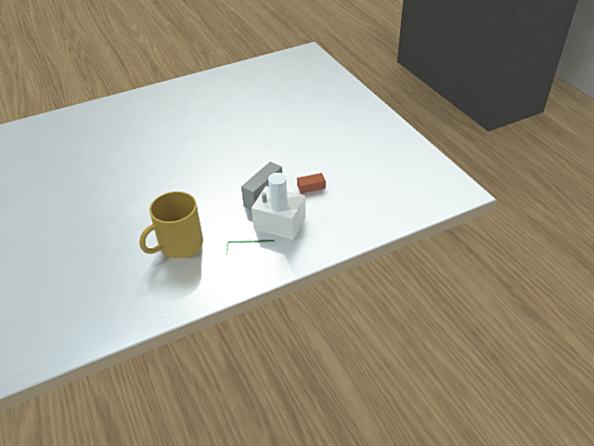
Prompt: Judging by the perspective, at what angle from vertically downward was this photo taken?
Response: roughly 46°

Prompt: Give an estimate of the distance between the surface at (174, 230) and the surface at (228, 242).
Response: roughly 4 in

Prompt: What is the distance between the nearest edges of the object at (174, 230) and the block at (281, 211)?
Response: roughly 4 in

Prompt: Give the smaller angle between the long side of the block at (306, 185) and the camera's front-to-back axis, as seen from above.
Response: roughly 76°

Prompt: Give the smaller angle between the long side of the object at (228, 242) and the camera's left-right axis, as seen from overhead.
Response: roughly 1°

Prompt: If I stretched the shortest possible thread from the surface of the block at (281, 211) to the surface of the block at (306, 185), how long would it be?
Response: roughly 2 in

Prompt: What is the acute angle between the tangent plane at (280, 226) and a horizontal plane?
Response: roughly 90°

